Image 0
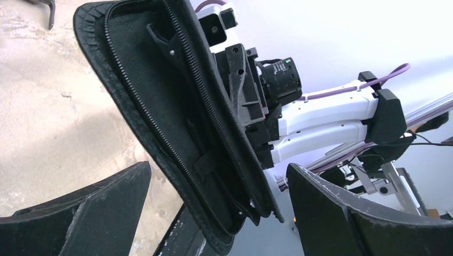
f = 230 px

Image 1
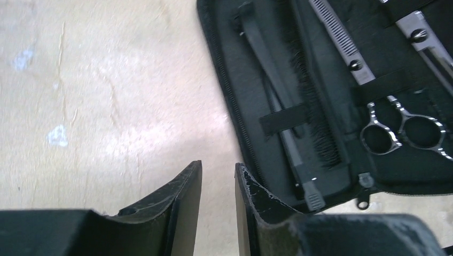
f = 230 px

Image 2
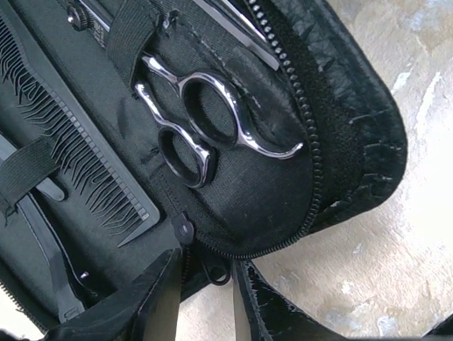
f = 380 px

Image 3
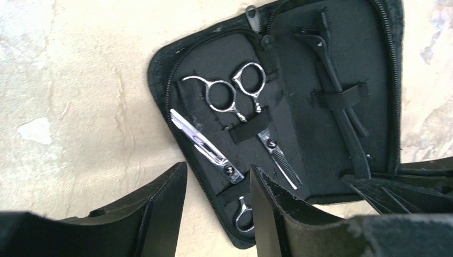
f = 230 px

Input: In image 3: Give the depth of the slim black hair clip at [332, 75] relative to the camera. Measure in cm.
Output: Depth: 18.3 cm.
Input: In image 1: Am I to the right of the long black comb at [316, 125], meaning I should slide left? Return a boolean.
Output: false
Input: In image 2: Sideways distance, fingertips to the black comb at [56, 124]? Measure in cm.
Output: Around 6.4 cm to the left.
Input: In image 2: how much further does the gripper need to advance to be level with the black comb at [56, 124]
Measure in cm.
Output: About 4.8 cm along the axis.
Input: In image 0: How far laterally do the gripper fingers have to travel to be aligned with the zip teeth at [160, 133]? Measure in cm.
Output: Roughly 3.3 cm to the left for the zip teeth at [160, 133].
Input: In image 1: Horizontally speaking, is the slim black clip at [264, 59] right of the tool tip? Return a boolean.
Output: true
